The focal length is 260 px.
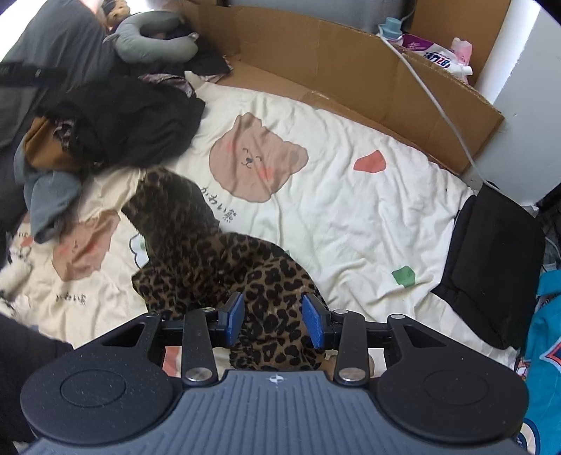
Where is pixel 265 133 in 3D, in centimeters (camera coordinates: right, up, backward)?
(-3.0, 23.0, -54.0)

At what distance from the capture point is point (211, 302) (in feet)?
1.16

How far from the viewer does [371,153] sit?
0.51 metres

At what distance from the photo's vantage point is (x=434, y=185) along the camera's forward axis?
463mm

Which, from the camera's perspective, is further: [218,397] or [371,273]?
[371,273]

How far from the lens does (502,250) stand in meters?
0.37

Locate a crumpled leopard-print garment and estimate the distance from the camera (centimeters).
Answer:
(210, 259), 34.5 centimeters

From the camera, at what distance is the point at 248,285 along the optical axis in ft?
1.15

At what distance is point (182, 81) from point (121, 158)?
0.24 metres

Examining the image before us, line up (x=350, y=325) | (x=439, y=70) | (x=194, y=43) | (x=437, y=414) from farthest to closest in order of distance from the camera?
1. (x=194, y=43)
2. (x=439, y=70)
3. (x=350, y=325)
4. (x=437, y=414)

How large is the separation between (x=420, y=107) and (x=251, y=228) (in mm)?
428

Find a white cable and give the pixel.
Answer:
(431, 96)

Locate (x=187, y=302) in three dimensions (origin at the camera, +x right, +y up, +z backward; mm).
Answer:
(-133, -94, -359)

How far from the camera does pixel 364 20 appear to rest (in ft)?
1.38

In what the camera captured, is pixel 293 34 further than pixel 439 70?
Yes

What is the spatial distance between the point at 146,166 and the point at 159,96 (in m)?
0.18

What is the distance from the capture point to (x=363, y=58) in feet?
1.46

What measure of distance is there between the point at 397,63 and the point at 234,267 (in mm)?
489

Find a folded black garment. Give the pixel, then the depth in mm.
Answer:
(491, 273), 364 mm

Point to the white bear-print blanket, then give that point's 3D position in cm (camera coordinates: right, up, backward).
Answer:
[350,210], at (13.1, 5.2, -46.7)

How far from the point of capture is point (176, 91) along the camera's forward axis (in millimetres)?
535
